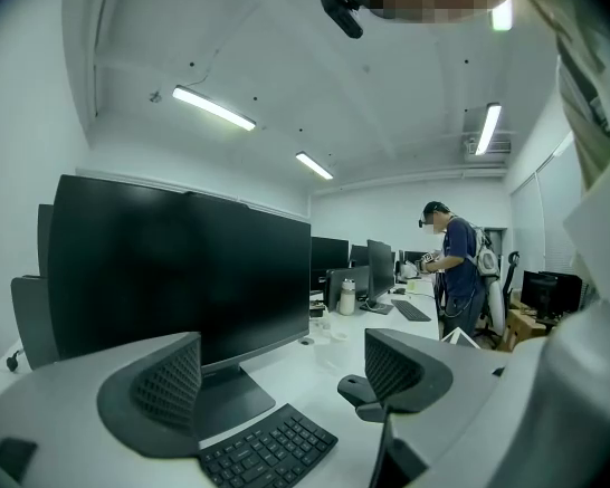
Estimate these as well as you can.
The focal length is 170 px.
Comparing how far the surface at <231, 295> and the surface at <341, 161> are from the camera, the farther is the surface at <341, 161>.
The camera sees the surface at <365, 226> at a depth of 13.9 ft.
Straight-line distance, the surface at <160, 150> to the surface at <365, 226>: 15.5 ft.
